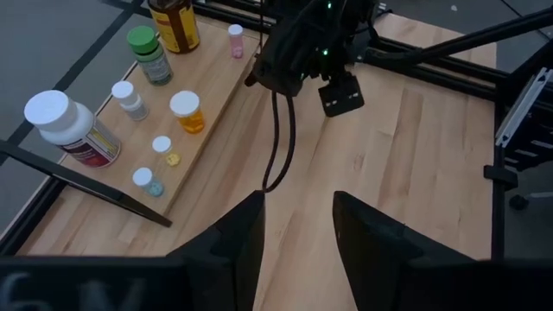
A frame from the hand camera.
Prompt: Starting from the centre of the picture, which direction leads away from the pale round cap at pixel (143, 176), right or left?
Response: Right.

Prompt: If the gripper is at the image centre, which way, right or left, must it move in the image to reach the white cap at pixel (185, 99)?
Response: Left.

Prompt: If a laser pointer's dot moved from the pink vial at pixel (235, 28) to the pale round cap at pixel (143, 176) on a screen displaying this picture, would it travel left or right?
Response: Left.

Prompt: Suppose the picture is reflected across a vertical line. Would the white-capped bottle at pixel (130, 98) then sit to the left or right of the pink vial at pixel (235, 28)?
Response: Right.

